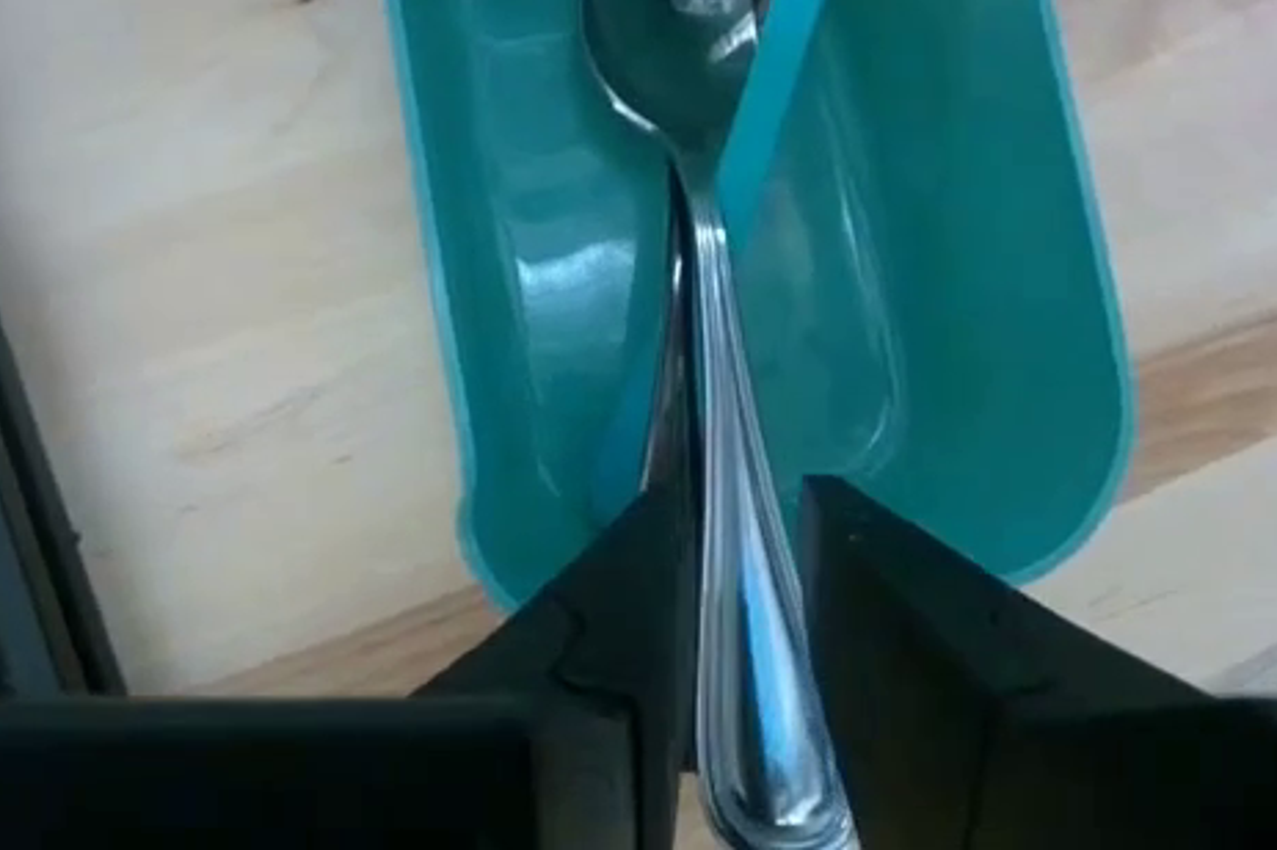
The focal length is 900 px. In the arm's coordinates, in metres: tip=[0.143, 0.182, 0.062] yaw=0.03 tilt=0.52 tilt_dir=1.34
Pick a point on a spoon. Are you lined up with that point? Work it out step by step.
Spoon: pixel (712, 354)
Spot straight below the gripper: (737, 516)
Gap right in the image ≈ -0.001 m
Gap up in the image ≈ 0.024 m
Image right, in the arm's axes = (cos(yaw), sin(yaw)) = (cos(0.03), sin(0.03)) = (1.000, 0.030)
Image up, in the arm's axes = (-sin(yaw), cos(yaw)) = (-0.030, 1.000)
Move = gap right * image right + gap up * image up = -0.001 * (1.000, 0.030) + 0.024 * (-0.030, 1.000) = (-0.002, 0.024) m
Target = tip + move = (0.143, 0.182) + (-0.002, 0.024) = (0.141, 0.206) m
Length of the move = sqrt((-0.002)^2 + 0.024^2) = 0.024 m
Lined up (within 0.02 m)? 0.024 >= 0.02, so no
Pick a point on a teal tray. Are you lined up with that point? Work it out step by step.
Teal tray: pixel (1043, 271)
Spot straight below the gripper: (737, 516)
Gap right in the image ≈ 0.055 m
Gap up in the image ≈ 0.039 m
Image right, in the arm's axes = (cos(yaw), sin(yaw)) = (cos(0.03), sin(0.03)) = (1.000, 0.030)
Image up, in the arm's axes = (-sin(yaw), cos(yaw)) = (-0.030, 1.000)
Move = gap right * image right + gap up * image up = 0.055 * (1.000, 0.030) + 0.039 * (-0.030, 1.000) = (0.054, 0.041) m
Target = tip + move = (0.143, 0.182) + (0.054, 0.041) = (0.197, 0.223) m
Length of the move = sqrt(0.054^2 + 0.041^2) = 0.068 m
Lined up (within 0.02 m)? 0.068 >= 0.02, so no
